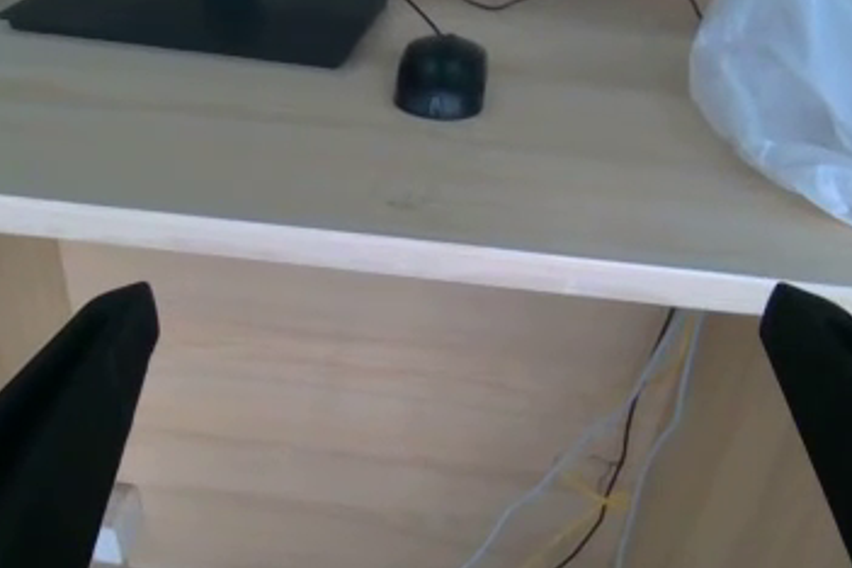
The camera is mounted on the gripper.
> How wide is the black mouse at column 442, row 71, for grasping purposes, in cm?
It measures about 4.8cm.
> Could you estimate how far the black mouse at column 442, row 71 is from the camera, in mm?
Maybe 428mm.
